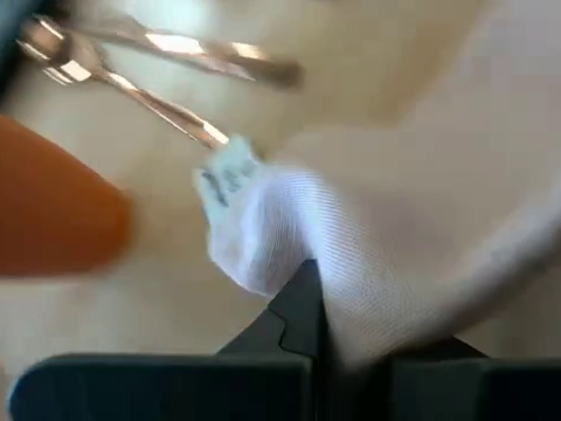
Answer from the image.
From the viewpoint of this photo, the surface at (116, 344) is 19 cm away.
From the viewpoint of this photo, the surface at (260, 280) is 13 cm away.
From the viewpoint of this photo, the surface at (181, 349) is 17 cm away.
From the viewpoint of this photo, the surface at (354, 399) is 7 cm away.
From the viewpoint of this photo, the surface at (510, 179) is 13 cm away.
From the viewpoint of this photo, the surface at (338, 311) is 8 cm away.
